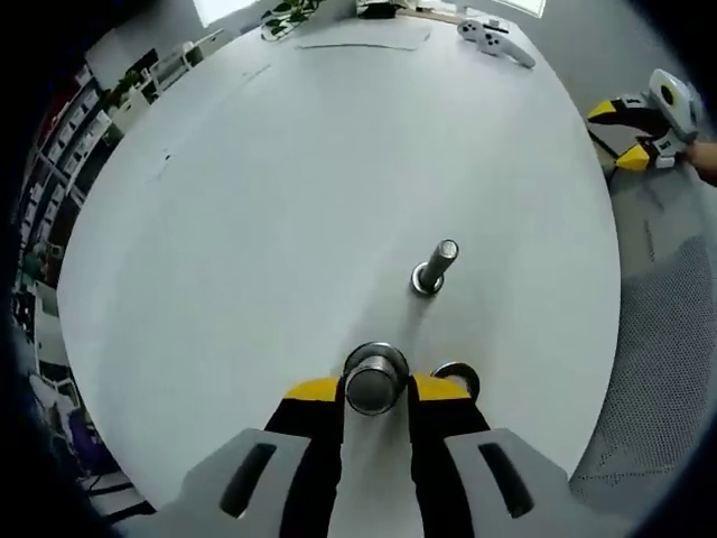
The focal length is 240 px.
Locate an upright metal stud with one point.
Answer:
(375, 379)

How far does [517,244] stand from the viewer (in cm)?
15.6

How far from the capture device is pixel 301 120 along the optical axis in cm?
20.8

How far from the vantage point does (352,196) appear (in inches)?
6.81

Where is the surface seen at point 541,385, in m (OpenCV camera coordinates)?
(0.123, 0.082, 0.125)

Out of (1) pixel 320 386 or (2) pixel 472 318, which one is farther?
(2) pixel 472 318

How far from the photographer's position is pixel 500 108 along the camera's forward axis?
8.28 inches

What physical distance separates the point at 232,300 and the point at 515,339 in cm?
20.4

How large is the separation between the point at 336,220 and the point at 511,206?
5.57 inches

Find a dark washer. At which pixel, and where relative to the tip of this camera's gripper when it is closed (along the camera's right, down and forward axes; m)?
(456, 374), offset (0.055, 0.013, 0.007)

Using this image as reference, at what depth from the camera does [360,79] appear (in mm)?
233

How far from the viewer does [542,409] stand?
119 millimetres

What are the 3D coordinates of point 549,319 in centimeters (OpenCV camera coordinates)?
(13.2, 3.6, 13.8)

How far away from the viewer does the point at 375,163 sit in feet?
0.599

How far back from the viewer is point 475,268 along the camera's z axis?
6.01 inches

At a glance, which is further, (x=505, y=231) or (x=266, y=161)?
(x=266, y=161)

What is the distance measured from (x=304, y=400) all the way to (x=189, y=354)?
0.136 m

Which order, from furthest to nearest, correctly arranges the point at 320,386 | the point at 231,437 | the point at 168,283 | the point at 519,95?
the point at 519,95 > the point at 168,283 > the point at 231,437 > the point at 320,386

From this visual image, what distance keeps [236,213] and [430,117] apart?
209 millimetres

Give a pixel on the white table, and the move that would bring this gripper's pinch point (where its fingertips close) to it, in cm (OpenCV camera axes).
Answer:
(280, 224), offset (-6.7, -8.7, 4.5)
